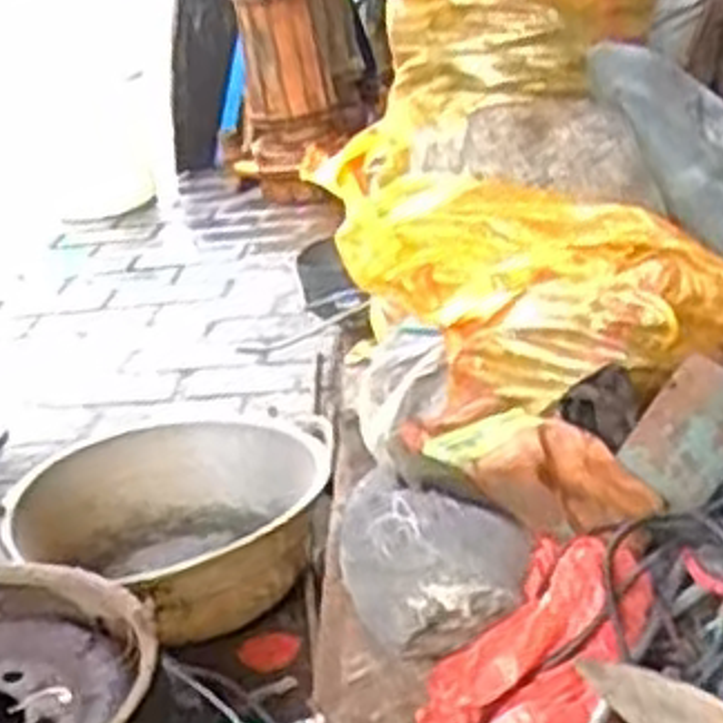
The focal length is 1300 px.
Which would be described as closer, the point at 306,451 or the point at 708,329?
the point at 708,329

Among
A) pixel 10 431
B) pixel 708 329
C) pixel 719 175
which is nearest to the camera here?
pixel 708 329

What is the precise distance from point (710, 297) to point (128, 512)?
84.0 centimetres

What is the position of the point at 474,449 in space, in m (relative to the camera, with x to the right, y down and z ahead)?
(0.098, 0.077, 1.137)

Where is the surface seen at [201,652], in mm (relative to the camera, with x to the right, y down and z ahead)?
(-180, 328, 1463)

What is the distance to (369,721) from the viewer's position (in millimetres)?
1040

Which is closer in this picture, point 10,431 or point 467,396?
point 467,396

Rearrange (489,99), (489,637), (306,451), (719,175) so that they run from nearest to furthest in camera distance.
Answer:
(489,637)
(719,175)
(489,99)
(306,451)

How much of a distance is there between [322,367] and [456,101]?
726 mm

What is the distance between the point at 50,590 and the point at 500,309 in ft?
1.764

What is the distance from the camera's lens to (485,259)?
1.379 m

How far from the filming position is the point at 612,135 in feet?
4.544

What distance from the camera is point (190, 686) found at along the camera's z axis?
1244 mm

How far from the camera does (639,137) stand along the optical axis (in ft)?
4.523

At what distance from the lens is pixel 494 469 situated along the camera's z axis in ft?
3.636

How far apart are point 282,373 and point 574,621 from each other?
4.104 ft

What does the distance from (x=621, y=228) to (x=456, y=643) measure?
20.10 inches

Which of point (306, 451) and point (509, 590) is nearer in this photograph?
point (509, 590)

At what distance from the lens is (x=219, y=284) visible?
9.279 ft

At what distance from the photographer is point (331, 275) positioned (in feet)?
6.090

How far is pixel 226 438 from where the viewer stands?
170.8 cm

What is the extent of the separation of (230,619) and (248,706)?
129 millimetres

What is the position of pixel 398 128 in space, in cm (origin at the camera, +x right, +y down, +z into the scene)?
(4.6, -29.4, 164.4)
